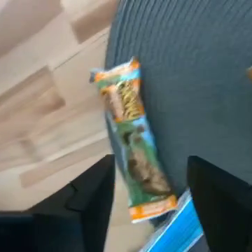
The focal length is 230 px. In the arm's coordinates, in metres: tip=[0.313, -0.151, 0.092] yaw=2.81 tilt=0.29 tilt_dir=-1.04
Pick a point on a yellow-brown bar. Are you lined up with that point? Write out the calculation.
Yellow-brown bar: at (132, 143)
Spot straight below the gripper: (170, 131)
Offset right in the picture: about -0.032 m
Offset up in the picture: about -0.009 m
Picture right, in the arm's axes = (cos(yaw), sin(yaw)) = (cos(2.81), sin(2.81)) = (-0.946, 0.326)
Picture up, in the arm's axes = (-sin(yaw), cos(yaw)) = (-0.326, -0.946)
Move = offset right * picture right + offset up * picture up = -0.032 * (-0.946, 0.326) + (-0.009) * (-0.326, -0.946) = (0.033, -0.002) m
New position = tip + move = (0.313, -0.151) + (0.033, -0.002) = (0.346, -0.153) m
Length of the move = sqrt(0.033^2 + (-0.002)^2) = 0.033 m
Lined up (within 0.02 m)? 0.033 >= 0.02, so no
